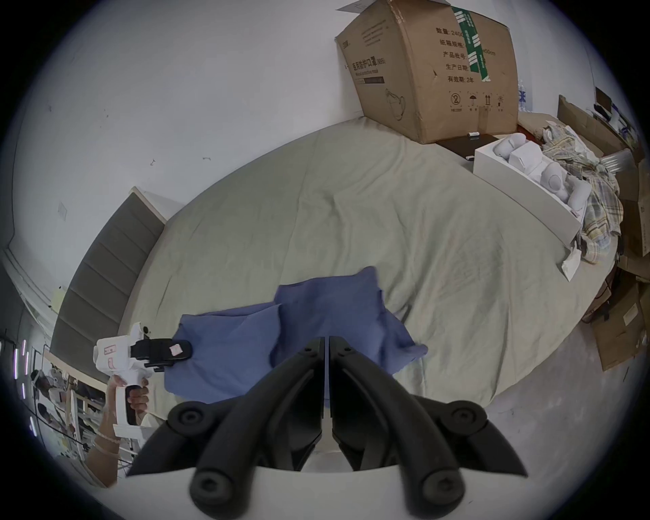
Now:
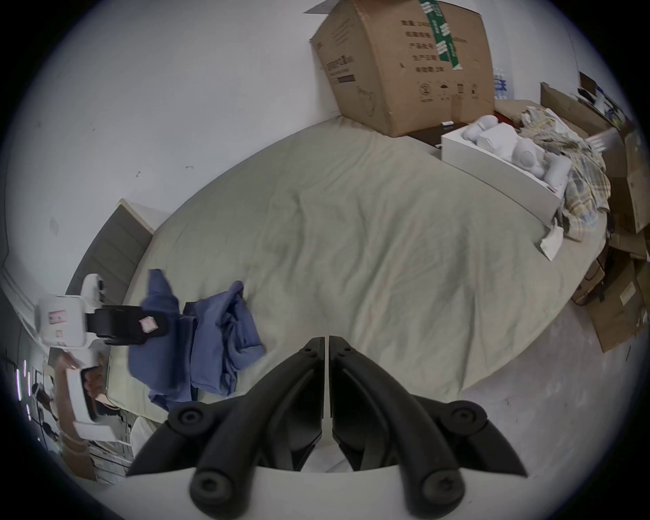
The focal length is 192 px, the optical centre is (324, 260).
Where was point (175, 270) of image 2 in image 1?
[192, 265]
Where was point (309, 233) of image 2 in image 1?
[347, 238]
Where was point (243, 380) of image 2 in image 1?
hidden
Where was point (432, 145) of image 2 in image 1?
[462, 156]
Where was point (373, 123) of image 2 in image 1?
[401, 127]
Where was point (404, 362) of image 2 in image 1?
[447, 371]
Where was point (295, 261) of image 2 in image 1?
[335, 266]
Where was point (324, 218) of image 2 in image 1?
[362, 223]
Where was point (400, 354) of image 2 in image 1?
[444, 364]
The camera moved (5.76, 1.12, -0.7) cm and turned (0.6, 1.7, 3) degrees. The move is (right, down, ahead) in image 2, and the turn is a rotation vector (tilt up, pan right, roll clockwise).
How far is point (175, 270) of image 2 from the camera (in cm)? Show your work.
In image 1: (192, 265)
Lens distortion: too large to triangulate
Depth by eye ≈ 49.0 cm
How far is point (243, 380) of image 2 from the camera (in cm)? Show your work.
In image 1: hidden, so can't triangulate
Depth by eye ≈ 22.6 cm
